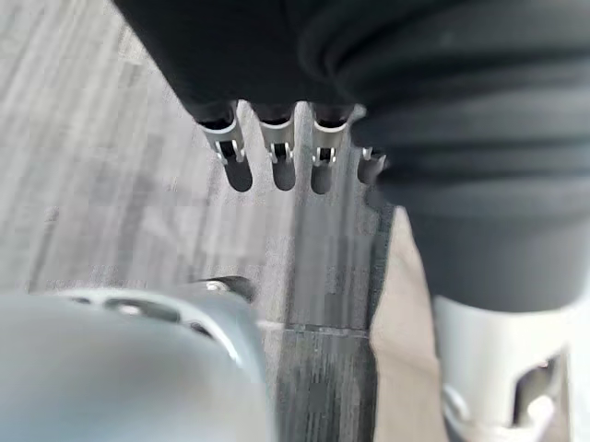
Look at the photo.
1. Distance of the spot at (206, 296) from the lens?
In this image, the depth of the spot at (206, 296) is roughly 205 mm.
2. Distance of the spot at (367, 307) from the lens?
In this image, the depth of the spot at (367, 307) is roughly 643 mm.
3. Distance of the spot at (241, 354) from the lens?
In this image, the depth of the spot at (241, 354) is roughly 180 mm.
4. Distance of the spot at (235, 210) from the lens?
In this image, the depth of the spot at (235, 210) is roughly 589 mm.
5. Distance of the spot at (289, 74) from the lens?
In this image, the depth of the spot at (289, 74) is roughly 72 mm.
